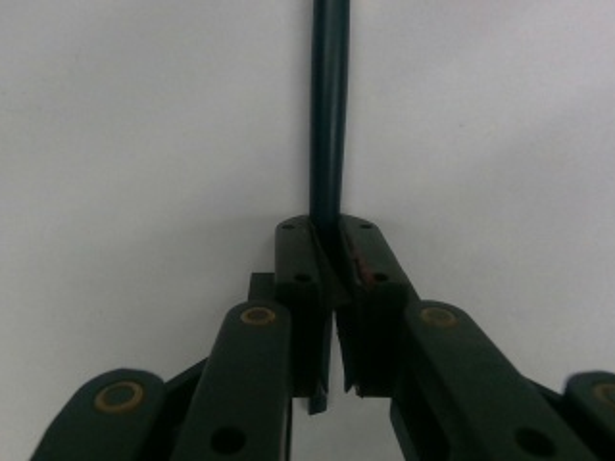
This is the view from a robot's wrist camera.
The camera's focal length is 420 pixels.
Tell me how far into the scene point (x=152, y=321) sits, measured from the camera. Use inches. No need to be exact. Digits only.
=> 4
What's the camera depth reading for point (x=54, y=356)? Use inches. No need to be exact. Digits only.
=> 4
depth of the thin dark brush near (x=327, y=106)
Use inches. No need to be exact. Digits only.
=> 4
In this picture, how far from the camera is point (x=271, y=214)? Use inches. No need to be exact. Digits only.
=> 4
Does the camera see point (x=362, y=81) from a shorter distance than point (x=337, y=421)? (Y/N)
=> Y.
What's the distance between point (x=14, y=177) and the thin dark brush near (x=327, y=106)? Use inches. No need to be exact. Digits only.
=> 3
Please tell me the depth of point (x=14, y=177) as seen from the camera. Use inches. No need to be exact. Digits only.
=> 4
